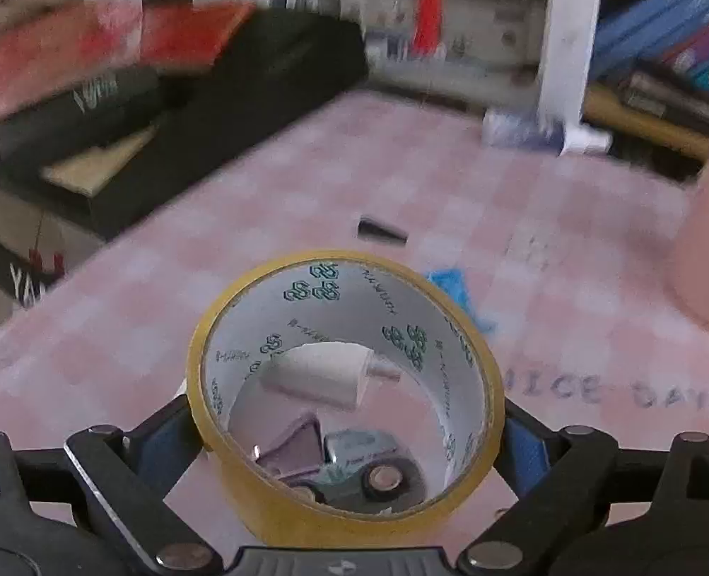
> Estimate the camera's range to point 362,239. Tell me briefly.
Along the camera's viewing axis, point 362,239 is 34.5 cm out.
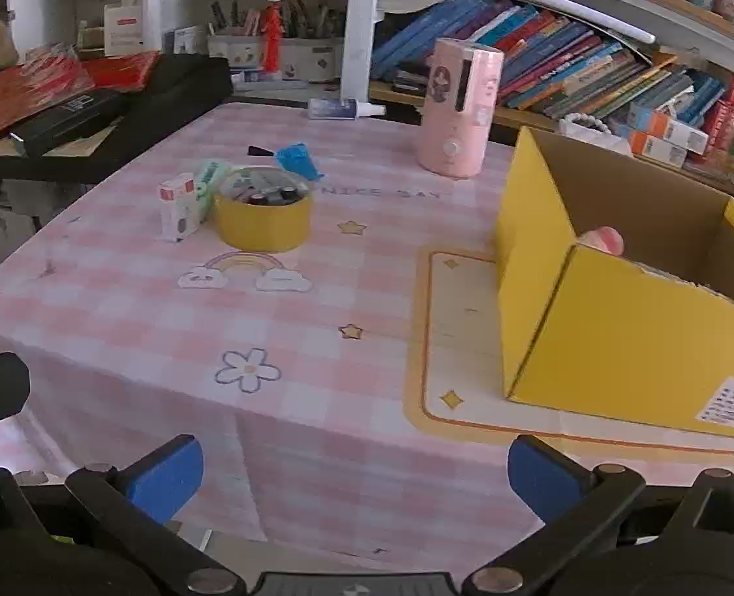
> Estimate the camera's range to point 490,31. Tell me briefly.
Along the camera's viewing axis, point 490,31 is 71.7 cm out.
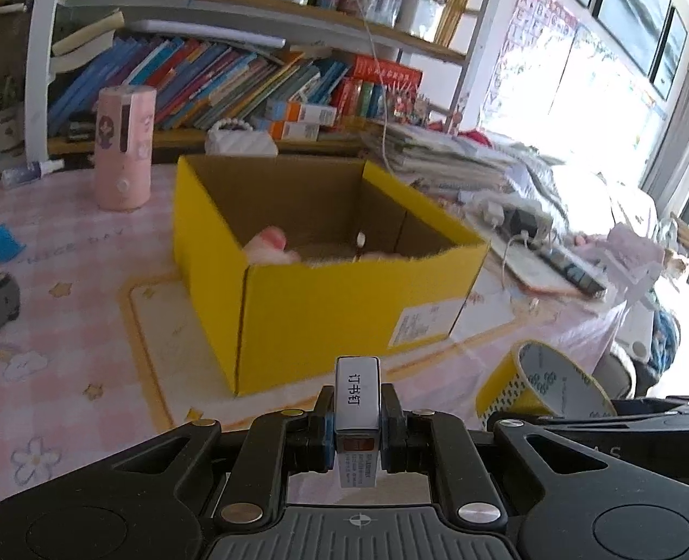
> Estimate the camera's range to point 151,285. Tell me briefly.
Along the camera's viewing axis, point 151,285 is 38.8 cm out.
